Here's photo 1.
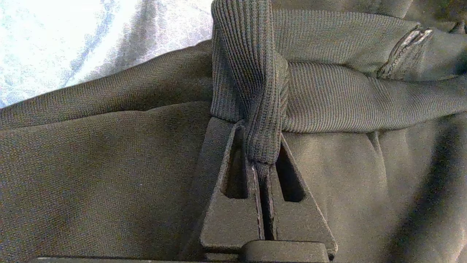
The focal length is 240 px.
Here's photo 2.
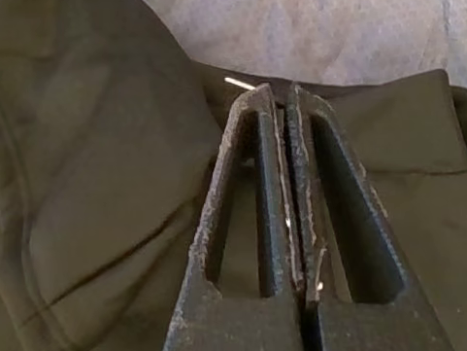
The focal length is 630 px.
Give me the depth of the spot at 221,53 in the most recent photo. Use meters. 0.462 metres
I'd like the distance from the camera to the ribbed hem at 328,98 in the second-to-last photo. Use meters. 0.146 metres
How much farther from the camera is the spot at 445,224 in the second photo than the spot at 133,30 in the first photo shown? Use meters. 0.234 metres
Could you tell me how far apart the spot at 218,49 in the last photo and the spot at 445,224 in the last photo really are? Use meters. 0.207 metres
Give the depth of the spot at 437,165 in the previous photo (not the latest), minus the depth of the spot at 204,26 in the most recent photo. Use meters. -0.274 metres
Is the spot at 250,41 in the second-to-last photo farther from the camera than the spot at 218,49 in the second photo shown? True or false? false
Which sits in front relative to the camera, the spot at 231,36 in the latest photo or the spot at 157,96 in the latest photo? the spot at 157,96 in the latest photo
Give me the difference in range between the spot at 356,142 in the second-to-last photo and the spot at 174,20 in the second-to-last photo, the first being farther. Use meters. 0.032 metres
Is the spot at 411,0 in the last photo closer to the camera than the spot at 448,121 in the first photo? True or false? false
